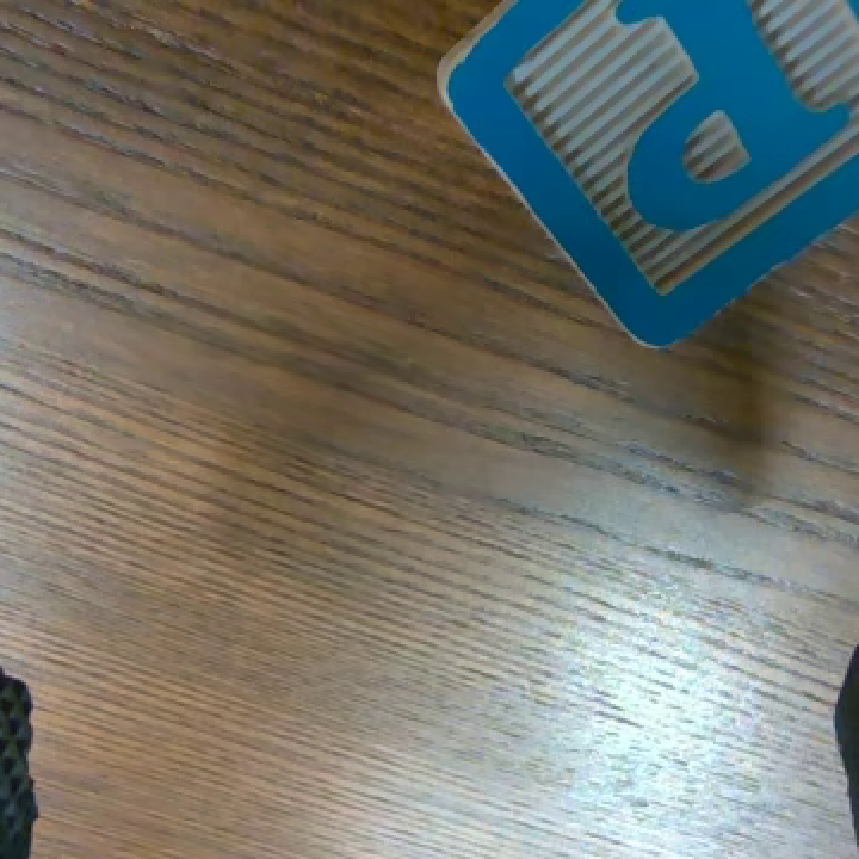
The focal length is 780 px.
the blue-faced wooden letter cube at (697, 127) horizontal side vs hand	Right
